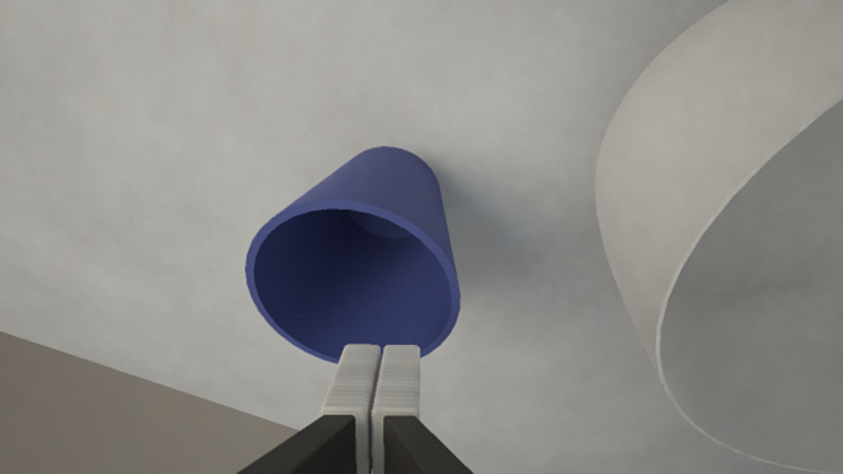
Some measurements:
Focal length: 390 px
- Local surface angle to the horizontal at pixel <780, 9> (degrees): 86
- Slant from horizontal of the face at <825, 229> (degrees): 0
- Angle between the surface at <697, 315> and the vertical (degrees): 8
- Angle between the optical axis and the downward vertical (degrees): 33
